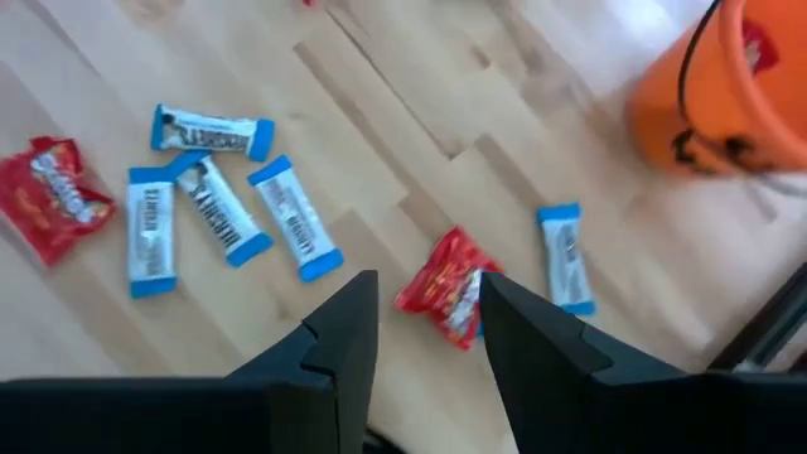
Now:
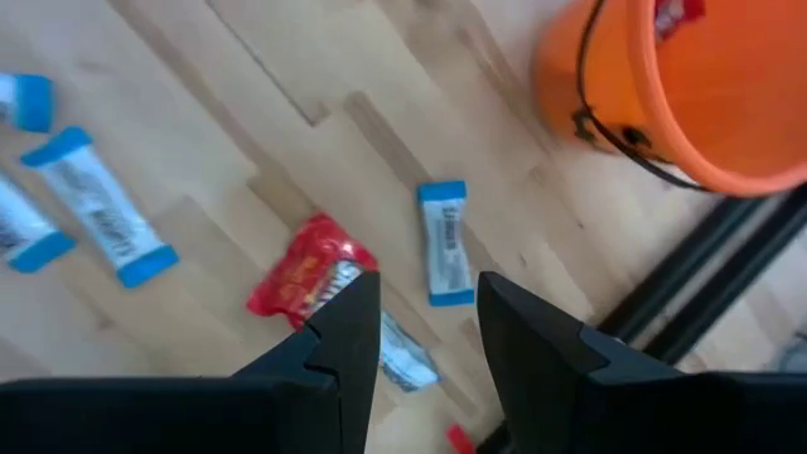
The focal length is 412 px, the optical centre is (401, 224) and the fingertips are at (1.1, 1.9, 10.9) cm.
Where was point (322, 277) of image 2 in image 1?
[460, 281]
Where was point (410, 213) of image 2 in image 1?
[532, 231]
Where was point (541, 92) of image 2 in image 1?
[637, 132]
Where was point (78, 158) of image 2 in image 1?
[283, 177]
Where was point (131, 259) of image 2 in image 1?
[311, 257]
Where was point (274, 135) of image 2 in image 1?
[421, 165]
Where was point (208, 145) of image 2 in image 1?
[371, 172]
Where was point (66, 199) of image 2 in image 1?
[271, 208]
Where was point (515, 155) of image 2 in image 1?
[617, 186]
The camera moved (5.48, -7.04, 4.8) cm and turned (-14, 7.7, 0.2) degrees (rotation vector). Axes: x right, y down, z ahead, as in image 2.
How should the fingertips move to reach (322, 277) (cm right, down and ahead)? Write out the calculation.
Match in image 1: (460, 281)
Lens distortion: small
Without the rotation = (460, 281) rotated by (14, -7.7, -0.2) degrees = (404, 179)
Disparity in y = 179 - 277 = -98 px
Pixels from centre = 179 - 224 = -45 px
Depth = (focal length · move down - pixels from centre · move ahead) / disparity = (412 · (-7.04) - (-45) · 4.8) / (-98) = (-2900.48 - (-216)) / (-98) = -2684.48 / (-98) = 27.4 cm
Right of the camera = (x - centre x) · depth / focal length = (322 - 401) · 27.4 / 412 = -5.3 cm
Down from the camera = (y - centre y) · depth / focal length = (277 - 224) · 27.4 / 412 = 3.5 cm
Offset = (right, down, depth) - fingertips = (-5.3, 3.5, 27.4) - (1.1, 1.9, 10.9) = (-6.4, 1.6, 16.5) cm
Would closing now pinch that exact spot? no
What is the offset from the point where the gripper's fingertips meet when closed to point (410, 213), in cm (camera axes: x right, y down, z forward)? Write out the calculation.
Match in image 1: (532, 231)
Lens distortion: small
Without the rotation = (532, 231) rotated by (14, -7.7, -0.2) degrees = (475, 130)
Disparity in y = 130 - 213 = -83 px
Pixels from centre = 130 - 224 = -94 px
Depth = (focal length · move down - pixels from centre · move ahead) / disparity = (412 · (-7.04) - (-94) · 4.8) / (-83) = (-2900.48 - (-451.2)) / (-83) = -2449.28 / (-83) = 29.5 cm
Right of the camera = (x - centre x) · depth / focal length = (410 - 401) · 29.5 / 412 = 0.6 cm
Down from the camera = (y - centre y) · depth / focal length = (213 - 224) · 29.5 / 412 = -0.8 cm
Offset = (right, down, depth) - fingertips = (0.6, -0.8, 29.5) - (1.1, 1.9, 10.9) = (-0.5, -2.7, 18.6) cm
Would closing now pinch that exact spot? no
